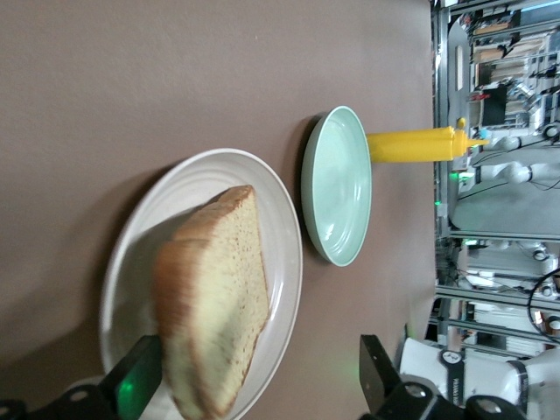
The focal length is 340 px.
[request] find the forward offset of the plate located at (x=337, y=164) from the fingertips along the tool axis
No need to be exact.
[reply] 0.30 metres
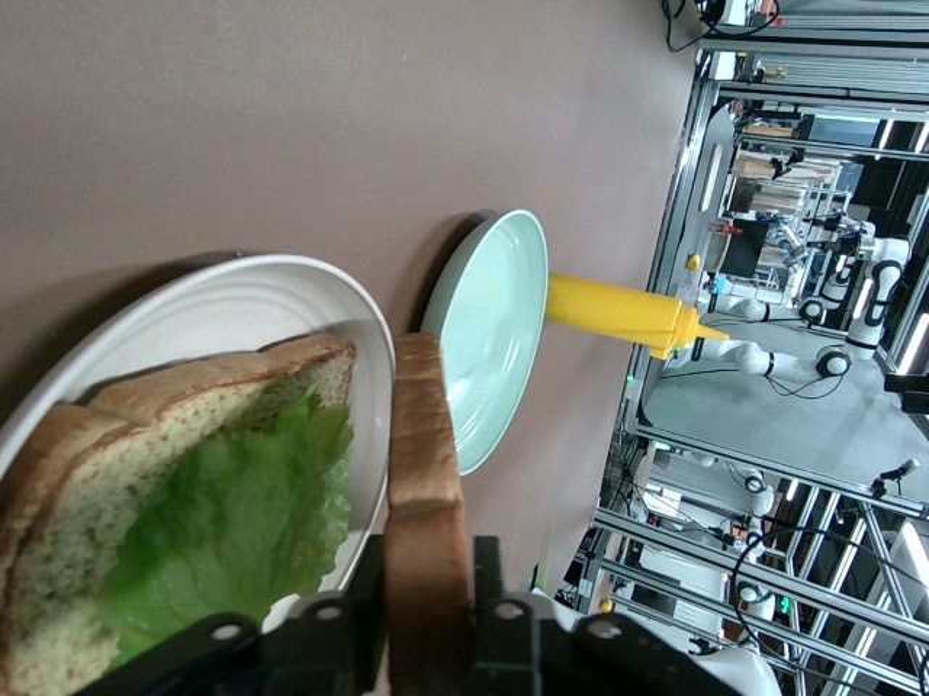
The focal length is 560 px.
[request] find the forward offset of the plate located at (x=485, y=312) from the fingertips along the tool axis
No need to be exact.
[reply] 0.29 metres
